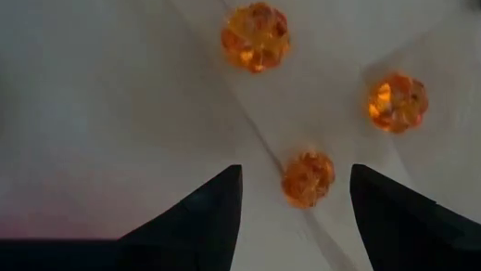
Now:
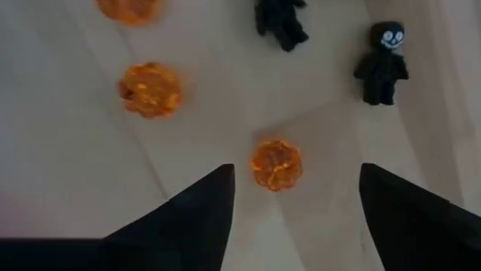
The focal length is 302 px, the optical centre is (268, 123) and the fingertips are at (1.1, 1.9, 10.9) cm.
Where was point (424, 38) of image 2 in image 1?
out of view
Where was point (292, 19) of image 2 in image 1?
out of view
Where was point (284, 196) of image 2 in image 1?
[403, 138]
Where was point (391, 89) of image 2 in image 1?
out of view
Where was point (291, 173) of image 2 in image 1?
[414, 110]
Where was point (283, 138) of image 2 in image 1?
[398, 71]
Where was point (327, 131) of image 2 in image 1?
[445, 54]
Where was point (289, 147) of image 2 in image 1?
[408, 79]
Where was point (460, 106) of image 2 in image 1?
out of view
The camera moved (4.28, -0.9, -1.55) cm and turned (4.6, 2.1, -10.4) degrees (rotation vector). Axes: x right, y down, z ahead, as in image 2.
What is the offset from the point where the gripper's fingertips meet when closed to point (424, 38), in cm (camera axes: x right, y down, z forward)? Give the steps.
Same point in image 1: out of view, so can't triangulate
Estimated depth ≈ 13.5 cm
Right of the camera = (x - centre x) · depth / focal length = (424 - 268) · 13.5 / 302 = 7.0 cm
Down from the camera = (y - centre y) · depth / focal length = (38 - 123) · 13.5 / 302 = -3.8 cm
From the fingertips = (right, down, depth) - fingertips = (7.0, -3.8, 13.5) - (1.1, 1.9, 10.9) = (5.9, -5.7, 2.6) cm
Is that point where the fingertips would close? no
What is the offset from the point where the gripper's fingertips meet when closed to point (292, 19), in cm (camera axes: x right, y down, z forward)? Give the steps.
Same point in image 1: out of view, so can't triangulate
Estimated depth ≈ 11.8 cm
Right of the camera = (x - centre x) · depth / focal length = (292 - 268) · 11.8 / 302 = 0.9 cm
Down from the camera = (y - centre y) · depth / focal length = (19 - 123) · 11.8 / 302 = -4.1 cm
From the fingertips = (right, down, depth) - fingertips = (0.9, -4.1, 11.8) - (1.1, 1.9, 10.9) = (-0.2, -6.0, 0.9) cm
Is that point where the fingertips would close? no
